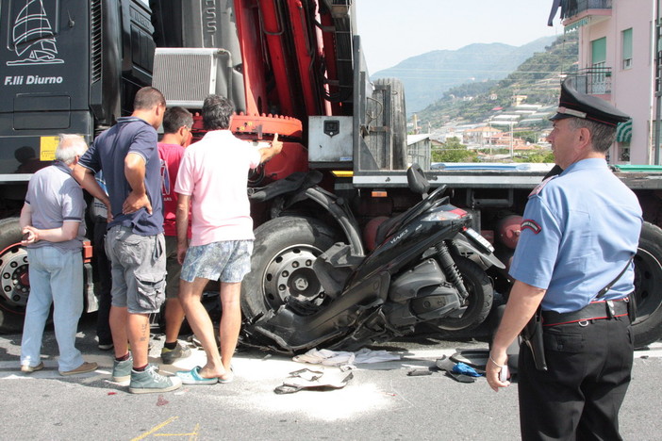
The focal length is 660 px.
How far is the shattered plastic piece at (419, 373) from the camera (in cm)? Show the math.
Edge pixels: (407, 373), (432, 372)
True size ≈ 18.6 cm
Apparent size = √((432 - 407)² + (373 - 372)²) = 25 px
Distance from the camera = focal length × true size / apparent size = 660 × 18.6 / 25 = 491.0 cm
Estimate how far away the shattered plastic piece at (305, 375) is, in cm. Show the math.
Edge pixels: (289, 373), (320, 377)
True size ≈ 22.4 cm
Apparent size = √((320 - 289)² + (377 - 373)²) = 31 px
Distance from the camera = focal length × true size / apparent size = 660 × 22.4 / 31 = 476.9 cm
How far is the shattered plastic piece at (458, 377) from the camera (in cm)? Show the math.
Edge pixels: (445, 374), (476, 380)
True size ≈ 22.1 cm
Apparent size = √((476 - 445)² + (380 - 374)²) = 32 px
Distance from the camera = focal length × true size / apparent size = 660 × 22.1 / 32 = 455.8 cm
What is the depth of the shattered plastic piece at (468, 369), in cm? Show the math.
Edge pixels: (452, 368), (483, 373)
True size ≈ 22.0 cm
Apparent size = √((483 - 452)² + (373 - 368)²) = 31 px
Distance from the camera = focal length × true size / apparent size = 660 × 22.0 / 31 = 468.4 cm
